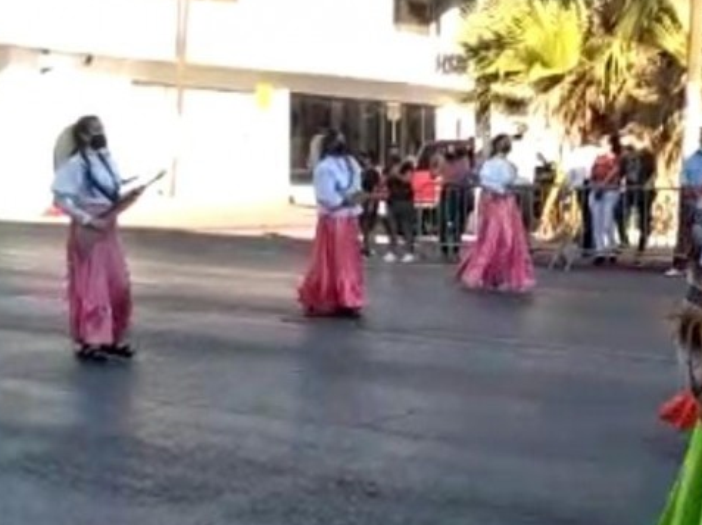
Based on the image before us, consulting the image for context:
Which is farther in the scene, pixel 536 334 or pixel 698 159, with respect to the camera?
pixel 698 159

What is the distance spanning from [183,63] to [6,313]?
24.8 metres

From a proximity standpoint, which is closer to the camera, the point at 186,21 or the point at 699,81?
the point at 699,81

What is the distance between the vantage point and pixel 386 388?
1011 cm

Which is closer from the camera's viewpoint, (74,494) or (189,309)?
(74,494)

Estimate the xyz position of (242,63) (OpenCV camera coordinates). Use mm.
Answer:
(-2686, -4912, 40808)

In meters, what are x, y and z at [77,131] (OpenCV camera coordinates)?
(-1.89, -0.90, 11.46)

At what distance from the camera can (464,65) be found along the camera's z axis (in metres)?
25.0

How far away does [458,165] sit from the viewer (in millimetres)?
23998

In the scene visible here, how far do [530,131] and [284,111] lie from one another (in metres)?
19.2

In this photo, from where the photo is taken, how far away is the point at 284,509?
6771 millimetres

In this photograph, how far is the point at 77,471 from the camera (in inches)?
297

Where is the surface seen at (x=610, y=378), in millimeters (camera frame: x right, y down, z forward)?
(1701, 763, 10637)

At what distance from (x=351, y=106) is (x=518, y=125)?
21877 mm

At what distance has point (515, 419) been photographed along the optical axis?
898 centimetres

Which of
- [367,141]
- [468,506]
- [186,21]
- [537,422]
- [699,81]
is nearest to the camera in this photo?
[468,506]

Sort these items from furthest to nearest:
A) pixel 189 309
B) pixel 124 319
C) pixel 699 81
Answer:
pixel 699 81 > pixel 189 309 > pixel 124 319

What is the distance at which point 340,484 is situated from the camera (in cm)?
727

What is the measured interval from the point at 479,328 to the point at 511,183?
5058 mm

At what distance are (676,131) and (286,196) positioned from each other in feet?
70.5

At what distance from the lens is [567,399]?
9.73 meters

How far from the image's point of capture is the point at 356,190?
14746 millimetres

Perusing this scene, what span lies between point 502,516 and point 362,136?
40.2m
